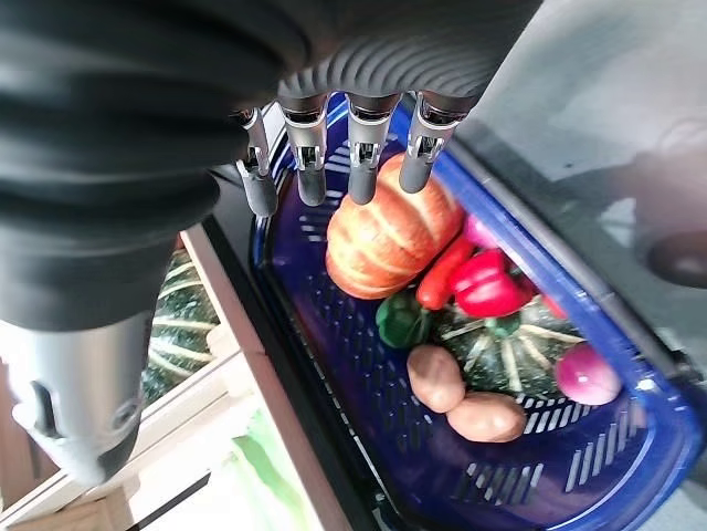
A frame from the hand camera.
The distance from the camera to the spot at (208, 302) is 45.4 cm.
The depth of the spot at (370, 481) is 38.9 cm.
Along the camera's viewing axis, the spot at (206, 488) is 51.4 cm out.
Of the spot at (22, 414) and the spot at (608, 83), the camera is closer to the spot at (22, 414).
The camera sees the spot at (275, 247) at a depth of 52.6 cm.
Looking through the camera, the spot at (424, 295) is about 47.1 cm away.
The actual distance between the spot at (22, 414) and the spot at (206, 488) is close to 53.9 cm.
